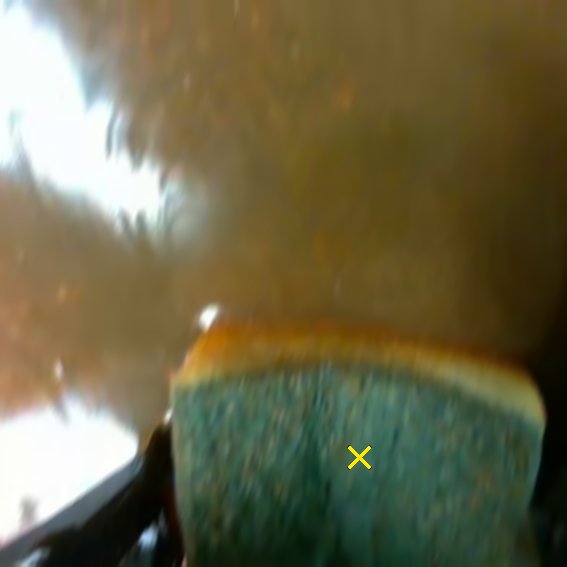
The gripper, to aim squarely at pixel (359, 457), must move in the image up.
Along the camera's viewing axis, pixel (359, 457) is 81 mm out.
